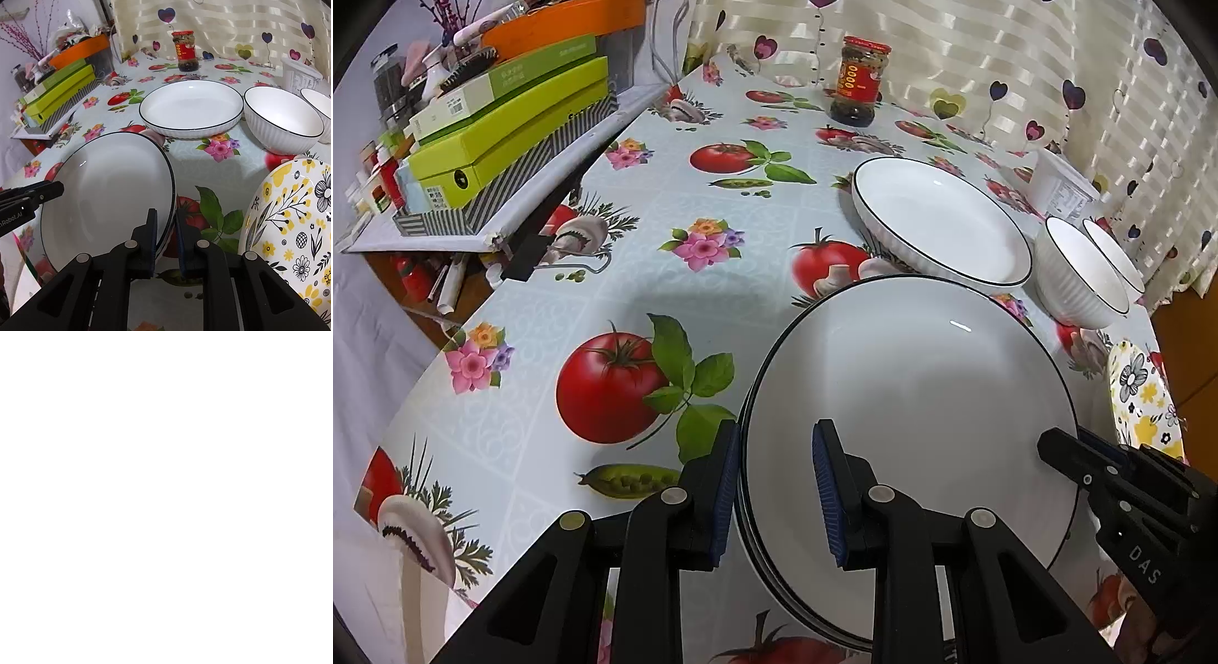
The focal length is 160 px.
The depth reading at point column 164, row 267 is one hundred twenty-five millimetres.
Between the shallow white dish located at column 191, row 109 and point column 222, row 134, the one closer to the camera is point column 222, row 134.
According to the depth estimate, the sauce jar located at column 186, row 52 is three hundred sixty-five millimetres from the camera.
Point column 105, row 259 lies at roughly sixty-six millimetres from the camera.
